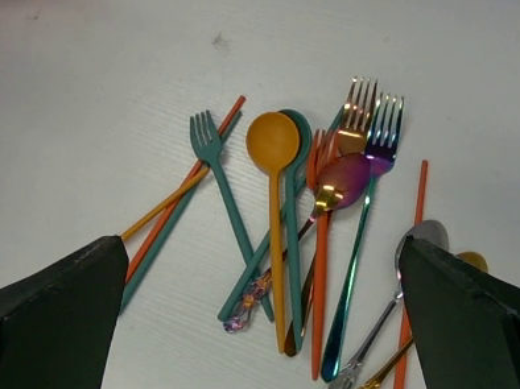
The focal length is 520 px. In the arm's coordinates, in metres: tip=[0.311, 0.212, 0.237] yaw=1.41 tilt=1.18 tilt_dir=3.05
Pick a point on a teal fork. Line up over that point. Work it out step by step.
Teal fork: pixel (386, 131)
Going straight down, the gripper lands at: (325, 306)
Gap right in the image ~ 0.051 m
Gap up in the image ~ 0.128 m
Image right, in the arm's axes = (cos(yaw), sin(yaw)) = (cos(1.41), sin(1.41)) = (0.160, 0.987)
Image up, in the arm's axes = (-sin(yaw), cos(yaw)) = (-0.987, 0.160)
Move = gap right * image right + gap up * image up = 0.051 * (0.160, 0.987) + 0.128 * (-0.987, 0.160) = (-0.118, 0.071) m
Target = tip + move = (0.311, 0.212) + (-0.118, 0.071) = (0.193, 0.283) m
Distance to move = sqrt((-0.118)**2 + 0.071**2) = 0.138 m
Lined up before the move (within 0.02 m)? 0.138 >= 0.02, so no
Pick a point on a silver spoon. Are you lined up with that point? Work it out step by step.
Silver spoon: pixel (347, 381)
Going straight down, the gripper lands at: (325, 306)
Gap right in the image ~ 0.013 m
Gap up in the image ~ -0.050 m
Image right, in the arm's axes = (cos(yaw), sin(yaw)) = (cos(1.41), sin(1.41)) = (0.160, 0.987)
Image up, in the arm's axes = (-sin(yaw), cos(yaw)) = (-0.987, 0.160)
Move = gap right * image right + gap up * image up = 0.013 * (0.160, 0.987) + (-0.050) * (-0.987, 0.160) = (0.051, 0.005) m
Target = tip + move = (0.311, 0.212) + (0.051, 0.005) = (0.362, 0.217) m
Distance to move = sqrt(0.051**2 + 0.005**2) = 0.051 m
Lined up (within 0.02 m)? 0.051 >= 0.02, so no
